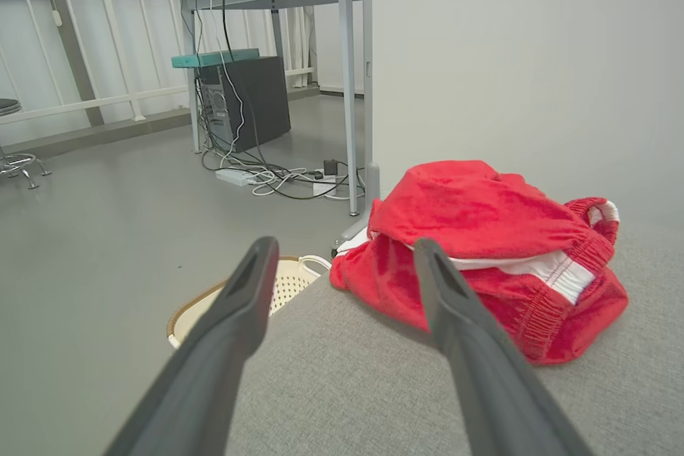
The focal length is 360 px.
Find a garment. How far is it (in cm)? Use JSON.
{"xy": [488, 249], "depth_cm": 22.0}
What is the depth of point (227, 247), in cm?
116.0
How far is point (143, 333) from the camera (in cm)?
86.3
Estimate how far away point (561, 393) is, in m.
0.224
